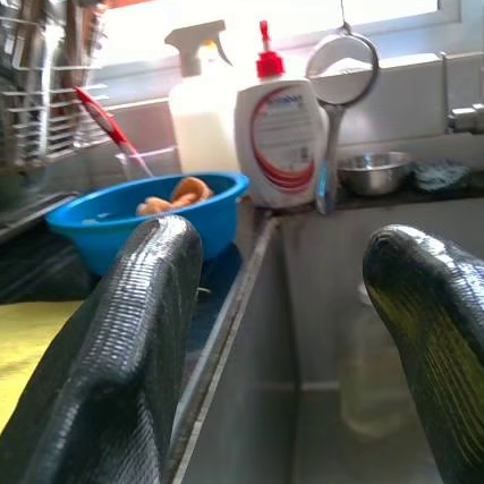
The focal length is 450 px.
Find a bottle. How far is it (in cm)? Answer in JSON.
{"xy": [280, 121], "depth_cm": 47.0}
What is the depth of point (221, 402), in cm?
23.4
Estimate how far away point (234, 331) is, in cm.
27.6
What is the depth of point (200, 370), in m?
0.230
